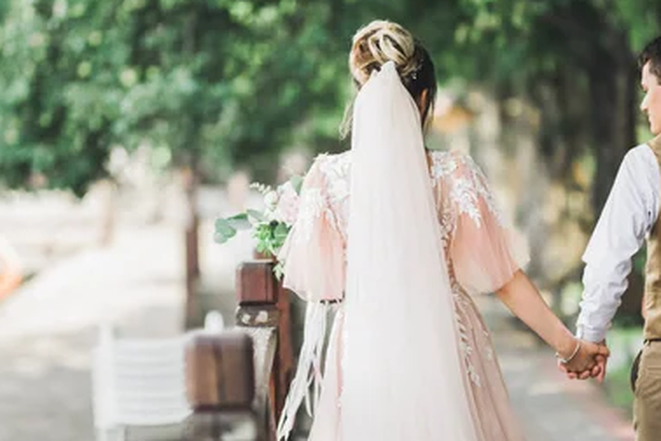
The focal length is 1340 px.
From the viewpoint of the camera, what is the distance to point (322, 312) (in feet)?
14.7

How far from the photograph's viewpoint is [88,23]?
13.7 meters

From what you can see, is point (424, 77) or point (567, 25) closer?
point (424, 77)

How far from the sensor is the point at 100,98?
13744 mm

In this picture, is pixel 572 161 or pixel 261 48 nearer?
pixel 261 48

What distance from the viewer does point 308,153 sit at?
32.8m

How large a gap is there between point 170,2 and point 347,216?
30.8 feet

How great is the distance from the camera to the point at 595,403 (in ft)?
35.5

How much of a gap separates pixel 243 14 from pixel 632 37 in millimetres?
3970

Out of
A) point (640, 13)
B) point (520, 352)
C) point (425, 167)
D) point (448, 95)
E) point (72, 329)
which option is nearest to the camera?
point (425, 167)

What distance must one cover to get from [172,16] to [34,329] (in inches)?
294

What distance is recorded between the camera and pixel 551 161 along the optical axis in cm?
2032

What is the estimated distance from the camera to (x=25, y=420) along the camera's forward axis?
12.5m

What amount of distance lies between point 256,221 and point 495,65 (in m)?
15.0

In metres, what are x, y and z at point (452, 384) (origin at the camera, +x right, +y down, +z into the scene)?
(0.37, 0.50, 4.14)

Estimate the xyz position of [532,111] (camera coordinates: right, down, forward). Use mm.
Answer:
(3265, -1767, 21707)

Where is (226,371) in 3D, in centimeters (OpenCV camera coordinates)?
(-19, 27, 243)

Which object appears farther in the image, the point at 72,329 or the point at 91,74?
the point at 72,329

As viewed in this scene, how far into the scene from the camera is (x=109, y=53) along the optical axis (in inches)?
543

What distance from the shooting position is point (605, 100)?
16.7 metres

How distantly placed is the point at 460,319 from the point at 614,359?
28.6ft

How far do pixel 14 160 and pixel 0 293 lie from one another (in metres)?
8.61

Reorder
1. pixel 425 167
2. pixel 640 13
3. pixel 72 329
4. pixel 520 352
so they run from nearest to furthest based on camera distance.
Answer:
pixel 425 167 < pixel 640 13 < pixel 520 352 < pixel 72 329
